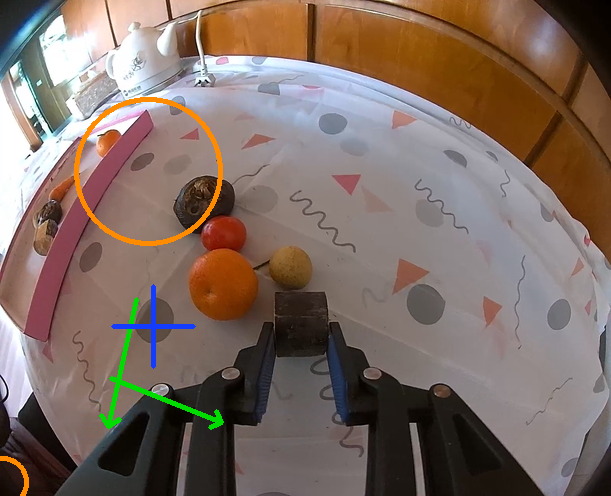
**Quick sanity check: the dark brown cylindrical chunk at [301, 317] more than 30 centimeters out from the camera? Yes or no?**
No.

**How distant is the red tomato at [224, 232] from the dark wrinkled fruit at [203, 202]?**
Roughly 3.3 centimeters.

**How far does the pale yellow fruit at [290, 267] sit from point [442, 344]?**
Roughly 11.8 centimeters.

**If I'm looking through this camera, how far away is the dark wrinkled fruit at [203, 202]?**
Roughly 15.3 centimeters.

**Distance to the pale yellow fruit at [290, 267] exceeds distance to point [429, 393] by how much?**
Roughly 7.7 centimeters.

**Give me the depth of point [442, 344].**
Roughly 13.6 centimeters.

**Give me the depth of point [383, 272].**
Roughly 15.9 centimeters.

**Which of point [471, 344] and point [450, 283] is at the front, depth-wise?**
Point [471, 344].

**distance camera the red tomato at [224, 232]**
Roughly 14.5 centimeters.

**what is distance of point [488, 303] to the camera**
Roughly 14.9 centimeters.

